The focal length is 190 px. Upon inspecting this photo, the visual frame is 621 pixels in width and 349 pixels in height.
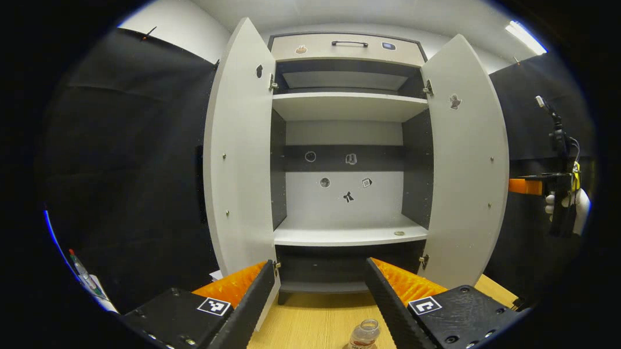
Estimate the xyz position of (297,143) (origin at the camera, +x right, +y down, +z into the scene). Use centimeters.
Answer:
(-5.0, -13.7, 71.0)

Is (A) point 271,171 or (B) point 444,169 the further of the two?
(A) point 271,171

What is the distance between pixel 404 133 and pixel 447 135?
0.304 meters

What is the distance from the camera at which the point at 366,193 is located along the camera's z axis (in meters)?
0.703

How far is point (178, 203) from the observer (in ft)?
2.460

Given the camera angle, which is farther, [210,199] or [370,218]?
[370,218]

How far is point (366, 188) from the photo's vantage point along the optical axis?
70.2 centimetres

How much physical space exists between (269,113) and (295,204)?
42.4cm

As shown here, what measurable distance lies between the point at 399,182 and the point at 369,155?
0.582ft

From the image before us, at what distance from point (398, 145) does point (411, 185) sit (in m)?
0.195

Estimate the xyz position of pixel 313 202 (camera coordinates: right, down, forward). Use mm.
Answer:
(13, 123, 722)

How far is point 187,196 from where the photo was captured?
81.1 centimetres

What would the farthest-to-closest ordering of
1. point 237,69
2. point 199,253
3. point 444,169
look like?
point 199,253, point 444,169, point 237,69

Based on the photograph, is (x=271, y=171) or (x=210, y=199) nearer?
(x=210, y=199)

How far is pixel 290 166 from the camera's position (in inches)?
28.27

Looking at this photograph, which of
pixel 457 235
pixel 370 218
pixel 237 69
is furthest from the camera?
pixel 370 218

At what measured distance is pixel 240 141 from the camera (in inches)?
11.91

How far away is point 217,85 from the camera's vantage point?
21.6cm

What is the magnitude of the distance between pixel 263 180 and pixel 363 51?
1.716 feet

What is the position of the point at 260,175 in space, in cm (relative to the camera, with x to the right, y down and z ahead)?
(-11.1, 0.2, 39.8)

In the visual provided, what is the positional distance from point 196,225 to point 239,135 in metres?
0.848

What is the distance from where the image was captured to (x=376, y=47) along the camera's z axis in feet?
1.405

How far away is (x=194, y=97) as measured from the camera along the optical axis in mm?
802
